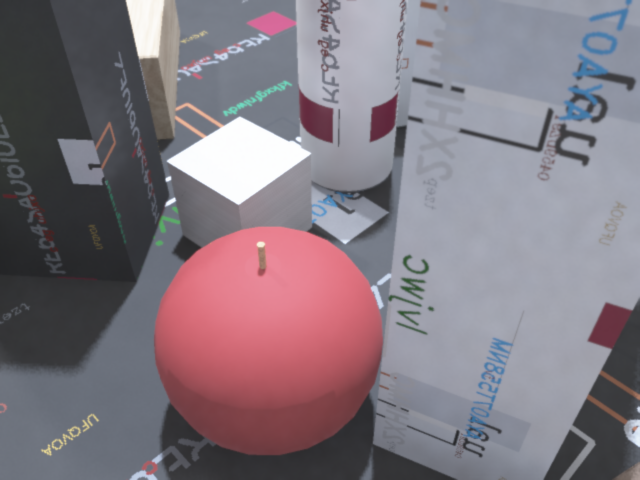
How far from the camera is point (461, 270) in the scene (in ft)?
0.55

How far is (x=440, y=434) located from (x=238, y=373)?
77 mm

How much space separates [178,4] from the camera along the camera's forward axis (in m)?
0.54

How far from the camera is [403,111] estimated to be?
1.282ft

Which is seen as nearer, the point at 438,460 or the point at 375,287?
the point at 438,460

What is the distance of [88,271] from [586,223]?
0.24 metres

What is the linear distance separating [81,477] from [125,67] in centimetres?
17.1

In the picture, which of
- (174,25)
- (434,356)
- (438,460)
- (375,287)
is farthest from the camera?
(174,25)

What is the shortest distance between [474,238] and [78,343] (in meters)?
0.20

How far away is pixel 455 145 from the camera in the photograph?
0.14 meters

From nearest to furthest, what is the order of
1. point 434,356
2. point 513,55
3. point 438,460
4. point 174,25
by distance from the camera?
point 513,55, point 434,356, point 438,460, point 174,25

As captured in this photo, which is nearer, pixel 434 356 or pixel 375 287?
pixel 434 356

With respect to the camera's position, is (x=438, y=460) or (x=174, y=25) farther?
(x=174, y=25)

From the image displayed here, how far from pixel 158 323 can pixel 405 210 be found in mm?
105

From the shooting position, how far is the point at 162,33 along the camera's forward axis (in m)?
0.39

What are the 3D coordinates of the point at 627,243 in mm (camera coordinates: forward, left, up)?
(141, -68, -1)

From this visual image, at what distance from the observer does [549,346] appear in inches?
6.81

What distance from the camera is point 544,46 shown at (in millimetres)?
121

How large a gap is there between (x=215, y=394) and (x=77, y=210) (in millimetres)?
123

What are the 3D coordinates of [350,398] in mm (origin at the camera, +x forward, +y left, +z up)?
(215, -10, -53)

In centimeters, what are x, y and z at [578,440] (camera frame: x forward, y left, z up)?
(25.2, -10.2, -7.9)

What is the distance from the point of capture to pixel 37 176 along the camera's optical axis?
0.27m

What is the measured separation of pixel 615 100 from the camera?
0.12 m
